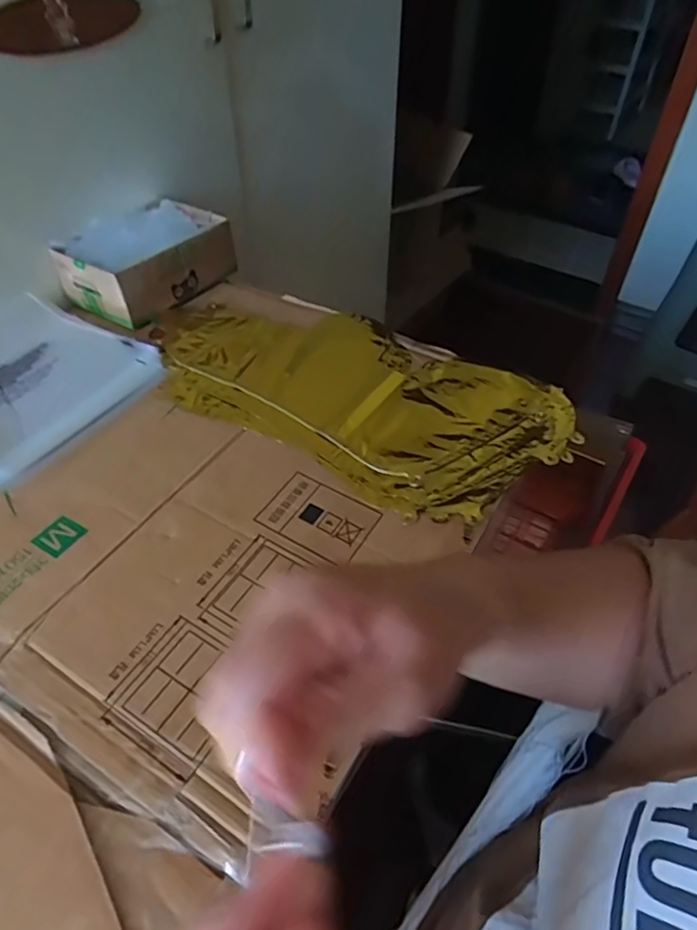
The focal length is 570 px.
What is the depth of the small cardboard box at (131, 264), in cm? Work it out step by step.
Endpoints: (69, 300), (227, 220)
Real span ~ 21.9 cm
Span in the image = sqrt((227 - 69)**2 + (300 - 220)**2) = 177 px
Depth = focal length * real span / span in the image = 570 * 21.9 / 177 = 70.5 cm
